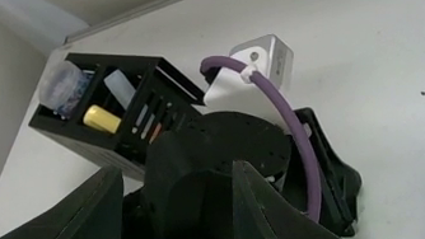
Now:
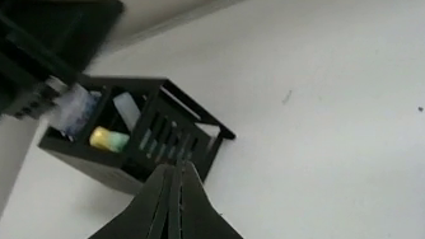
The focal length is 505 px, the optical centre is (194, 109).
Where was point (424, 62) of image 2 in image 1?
out of view
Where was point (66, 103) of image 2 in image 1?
[58, 81]
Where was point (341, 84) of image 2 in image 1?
[341, 66]
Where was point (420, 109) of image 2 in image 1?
[423, 94]
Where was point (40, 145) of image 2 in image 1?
[31, 124]
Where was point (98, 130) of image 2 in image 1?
[93, 108]
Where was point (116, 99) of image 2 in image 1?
[108, 78]
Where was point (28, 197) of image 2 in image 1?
[20, 176]
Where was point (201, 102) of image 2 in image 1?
[197, 82]
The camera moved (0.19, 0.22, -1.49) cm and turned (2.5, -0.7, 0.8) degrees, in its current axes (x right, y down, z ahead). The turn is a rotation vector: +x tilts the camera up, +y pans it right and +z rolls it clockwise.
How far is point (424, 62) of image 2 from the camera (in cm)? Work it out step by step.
Same point in image 1: out of view, so can't triangulate
Depth ≈ 49.0 cm
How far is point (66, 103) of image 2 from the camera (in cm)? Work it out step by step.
Same point in image 1: (58, 81)
Lens distortion: small
Corrected for the turn = (58, 81) rotated by (-2.5, 0.7, -0.8) degrees = (65, 105)
Parallax in y = 105 − 103 = 2 px, too small to triangulate
Depth ≈ 61.1 cm
